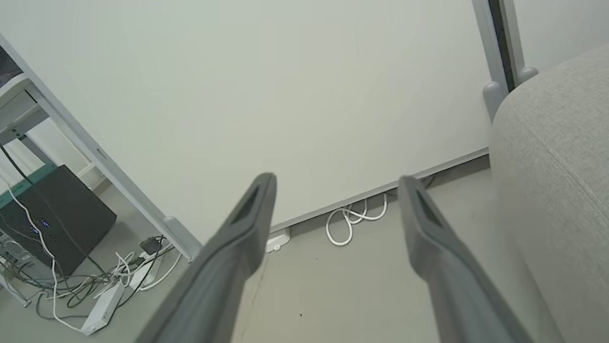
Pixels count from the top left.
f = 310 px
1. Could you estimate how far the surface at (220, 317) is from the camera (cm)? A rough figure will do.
7 cm.
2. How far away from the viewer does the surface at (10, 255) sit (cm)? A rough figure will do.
168 cm.
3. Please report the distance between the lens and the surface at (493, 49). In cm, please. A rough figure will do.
62 cm.
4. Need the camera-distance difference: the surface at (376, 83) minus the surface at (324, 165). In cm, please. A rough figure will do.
-14 cm.
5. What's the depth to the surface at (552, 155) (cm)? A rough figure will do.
29 cm.
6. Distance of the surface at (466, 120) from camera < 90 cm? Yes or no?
Yes.
